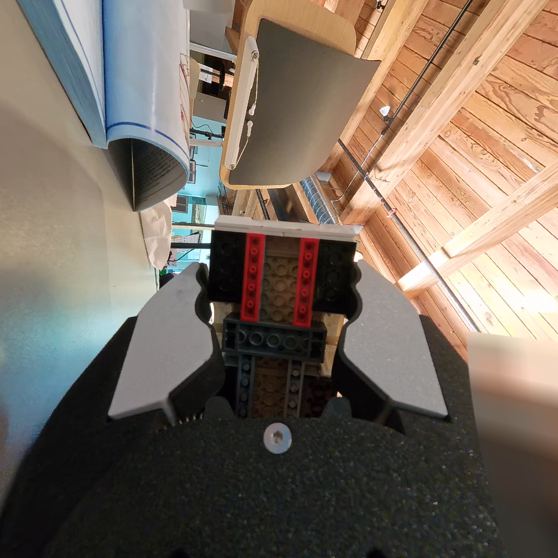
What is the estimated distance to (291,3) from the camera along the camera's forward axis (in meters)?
0.352

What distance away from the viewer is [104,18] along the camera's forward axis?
10.5 cm

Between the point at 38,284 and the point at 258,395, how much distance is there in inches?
3.76

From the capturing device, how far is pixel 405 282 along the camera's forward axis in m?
2.391

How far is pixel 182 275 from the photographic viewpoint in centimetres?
10.9

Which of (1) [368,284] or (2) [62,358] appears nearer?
(2) [62,358]

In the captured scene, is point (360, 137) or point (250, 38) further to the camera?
point (360, 137)

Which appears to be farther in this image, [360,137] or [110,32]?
[360,137]

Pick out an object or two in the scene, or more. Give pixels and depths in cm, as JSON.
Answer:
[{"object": "brick-built model", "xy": [282, 271], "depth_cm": 11.0}, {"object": "open booklet", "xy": [126, 90], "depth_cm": 10.3}]

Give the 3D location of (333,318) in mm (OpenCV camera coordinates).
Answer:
(27, 19, 117)

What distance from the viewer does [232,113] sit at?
43.7cm

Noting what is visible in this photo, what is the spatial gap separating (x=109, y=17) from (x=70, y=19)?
0.209ft

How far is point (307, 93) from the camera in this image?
0.477 meters

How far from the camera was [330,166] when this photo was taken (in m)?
3.905

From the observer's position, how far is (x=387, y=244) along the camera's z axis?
3.034 m

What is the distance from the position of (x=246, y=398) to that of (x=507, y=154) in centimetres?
285.3

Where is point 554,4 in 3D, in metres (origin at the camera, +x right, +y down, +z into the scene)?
(1.985, -1.977, 1.688)

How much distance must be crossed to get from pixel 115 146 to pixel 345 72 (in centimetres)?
53.4
